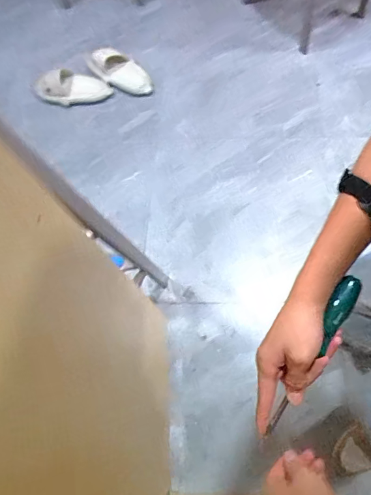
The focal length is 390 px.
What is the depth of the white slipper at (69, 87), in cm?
145.5
